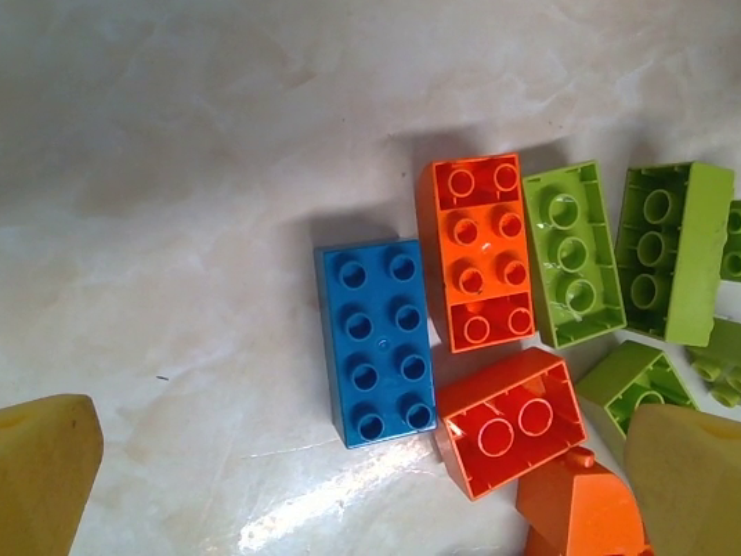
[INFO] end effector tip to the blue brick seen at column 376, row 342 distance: 7.9 cm
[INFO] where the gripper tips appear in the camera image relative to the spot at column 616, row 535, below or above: above
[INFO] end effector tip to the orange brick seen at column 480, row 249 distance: 9.9 cm
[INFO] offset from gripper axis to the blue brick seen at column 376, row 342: 0.4 cm right and 3.6 cm down
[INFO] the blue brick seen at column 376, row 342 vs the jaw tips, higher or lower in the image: higher
